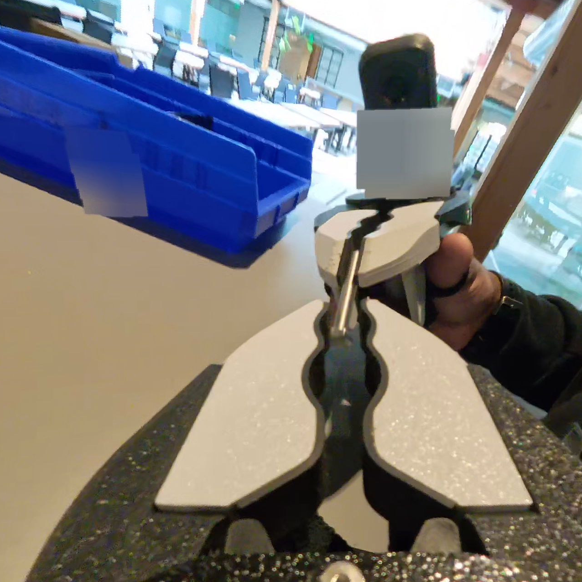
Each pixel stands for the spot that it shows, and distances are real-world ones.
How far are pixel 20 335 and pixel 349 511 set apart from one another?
208 millimetres

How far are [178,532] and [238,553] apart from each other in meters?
0.01

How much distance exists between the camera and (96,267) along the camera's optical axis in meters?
0.31

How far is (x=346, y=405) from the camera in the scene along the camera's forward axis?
0.806ft

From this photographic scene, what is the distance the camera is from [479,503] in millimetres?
56

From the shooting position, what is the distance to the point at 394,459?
66 millimetres

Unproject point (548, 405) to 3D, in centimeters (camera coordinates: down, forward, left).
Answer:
(10.6, 29.5, -24.0)

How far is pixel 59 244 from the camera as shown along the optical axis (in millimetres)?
326

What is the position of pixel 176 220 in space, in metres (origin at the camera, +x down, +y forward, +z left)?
(-0.064, 0.400, 0.107)

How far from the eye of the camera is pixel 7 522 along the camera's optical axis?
147 mm

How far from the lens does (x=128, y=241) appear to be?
36.0 centimetres

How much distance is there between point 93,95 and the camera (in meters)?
0.36

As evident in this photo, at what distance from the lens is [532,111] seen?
1410 millimetres

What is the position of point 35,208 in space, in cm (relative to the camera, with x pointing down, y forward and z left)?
(-6.4, 36.6, 21.1)
